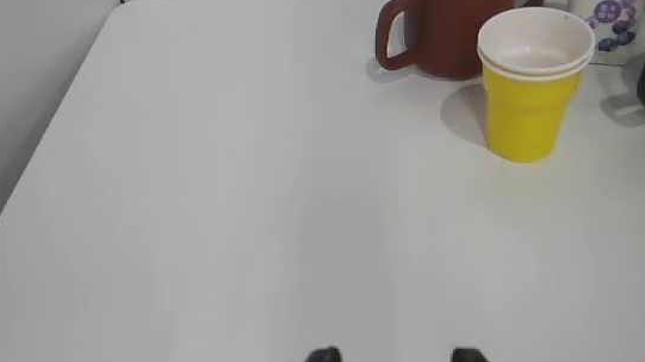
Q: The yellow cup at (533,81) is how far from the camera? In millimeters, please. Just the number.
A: 362
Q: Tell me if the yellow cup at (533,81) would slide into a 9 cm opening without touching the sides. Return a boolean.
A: True
